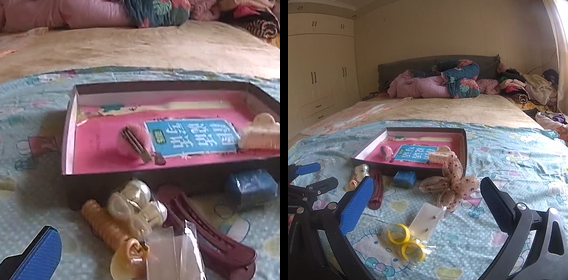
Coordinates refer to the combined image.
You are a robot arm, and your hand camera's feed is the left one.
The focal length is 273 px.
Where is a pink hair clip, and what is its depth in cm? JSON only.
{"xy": [132, 146], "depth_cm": 29.1}
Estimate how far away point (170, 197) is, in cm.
23.8
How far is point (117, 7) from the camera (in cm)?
114.7
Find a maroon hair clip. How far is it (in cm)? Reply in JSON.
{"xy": [210, 236], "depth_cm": 21.1}
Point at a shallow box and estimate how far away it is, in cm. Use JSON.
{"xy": [191, 178], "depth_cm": 24.7}
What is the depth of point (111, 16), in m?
1.139
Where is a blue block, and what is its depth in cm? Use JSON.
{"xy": [251, 185], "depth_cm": 24.2}
